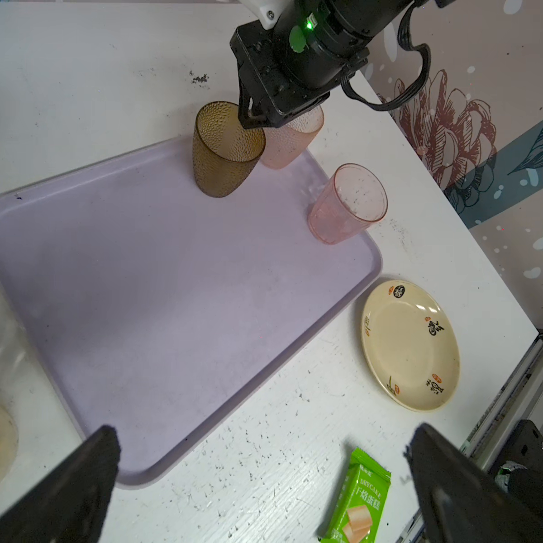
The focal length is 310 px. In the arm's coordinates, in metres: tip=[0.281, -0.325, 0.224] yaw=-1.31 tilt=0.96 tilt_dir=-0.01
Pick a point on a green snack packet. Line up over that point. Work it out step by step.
Green snack packet: pixel (354, 523)
Going straight down, the gripper lands at: (176, 427)
Gap right in the picture: about 0.168 m
Gap up in the picture: about -0.077 m
Picture right, in the arm's axes = (cos(yaw), sin(yaw)) = (cos(-1.31), sin(-1.31)) = (0.258, -0.966)
Picture up, in the arm's axes = (-sin(yaw), cos(yaw)) = (0.966, 0.258)
Move = gap right * picture right + gap up * picture up = 0.168 * (0.258, -0.966) + (-0.077) * (0.966, 0.258) = (-0.031, -0.182) m
Goal = tip + move = (0.281, -0.325) + (-0.031, -0.182) = (0.250, -0.507) m
Length of the move = sqrt((-0.031)^2 + (-0.182)^2) = 0.185 m
Lined up before moving (within 0.02 m)? 0.185 >= 0.02, so no
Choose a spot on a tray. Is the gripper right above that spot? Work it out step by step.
Tray: pixel (170, 289)
Going straight down, the gripper lands at: (176, 427)
Gap right in the picture: about -0.018 m
Gap up in the picture: about 0.118 m
Picture right, in the arm's axes = (cos(yaw), sin(yaw)) = (cos(-1.31), sin(-1.31)) = (0.258, -0.966)
Picture up, in the arm's axes = (-sin(yaw), cos(yaw)) = (0.966, 0.258)
Move = gap right * picture right + gap up * picture up = -0.018 * (0.258, -0.966) + 0.118 * (0.966, 0.258) = (0.109, 0.048) m
Goal = tip + move = (0.281, -0.325) + (0.109, 0.048) = (0.390, -0.277) m
Length of the move = sqrt(0.109^2 + 0.048^2) = 0.119 m
Lined up (within 0.02 m)? 0.119 >= 0.02, so no
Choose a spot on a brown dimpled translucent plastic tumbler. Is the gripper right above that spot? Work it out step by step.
Brown dimpled translucent plastic tumbler: pixel (233, 148)
Going straight down, the gripper lands at: (176, 427)
Gap right in the picture: about 0.032 m
Gap up in the picture: about 0.278 m
Picture right, in the arm's axes = (cos(yaw), sin(yaw)) = (cos(-1.31), sin(-1.31)) = (0.258, -0.966)
Picture up, in the arm's axes = (-sin(yaw), cos(yaw)) = (0.966, 0.258)
Move = gap right * picture right + gap up * picture up = 0.032 * (0.258, -0.966) + 0.278 * (0.966, 0.258) = (0.277, 0.041) m
Goal = tip + move = (0.281, -0.325) + (0.277, 0.041) = (0.558, -0.284) m
Length of the move = sqrt(0.277^2 + 0.041^2) = 0.280 m
Lined up (within 0.02 m)? 0.280 >= 0.02, so no
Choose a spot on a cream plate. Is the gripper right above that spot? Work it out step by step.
Cream plate: pixel (408, 338)
Going straight down, the gripper lands at: (176, 427)
Gap right in the picture: about 0.284 m
Gap up in the picture: about 0.093 m
Picture right, in the arm's axes = (cos(yaw), sin(yaw)) = (cos(-1.31), sin(-1.31)) = (0.258, -0.966)
Picture up, in the arm's axes = (-sin(yaw), cos(yaw)) = (0.966, 0.258)
Move = gap right * picture right + gap up * picture up = 0.284 * (0.258, -0.966) + 0.093 * (0.966, 0.258) = (0.163, -0.250) m
Goal = tip + move = (0.281, -0.325) + (0.163, -0.250) = (0.444, -0.575) m
Length of the move = sqrt(0.163^2 + (-0.250)^2) = 0.298 m
Lined up (within 0.02 m)? 0.298 >= 0.02, so no
